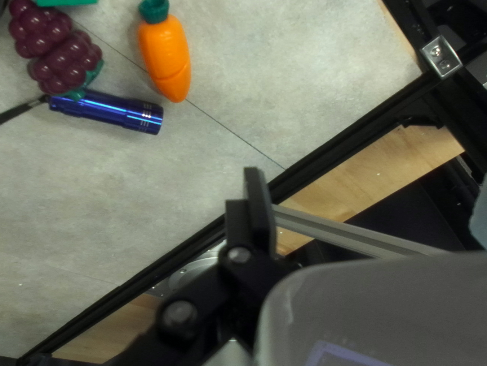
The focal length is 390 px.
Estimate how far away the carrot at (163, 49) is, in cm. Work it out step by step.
Real size: about 3.4 cm
Endpoints: (141, 55), (187, 43)
Apparent size = sqrt((187 - 141)^2 + (55 - 43)^2) = 48 px
Depth = focal length * real size / apparent size = 390 * 3.4 / 48 = 27.6 cm
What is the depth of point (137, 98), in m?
0.330
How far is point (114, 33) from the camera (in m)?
0.286
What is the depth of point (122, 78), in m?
0.314
